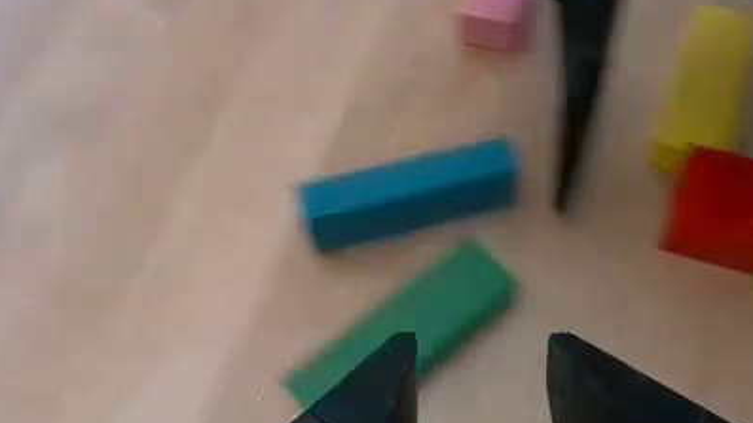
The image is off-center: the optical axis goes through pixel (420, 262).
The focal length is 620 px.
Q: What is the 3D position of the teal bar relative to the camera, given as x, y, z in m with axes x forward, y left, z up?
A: [0.199, 0.004, 0.022]
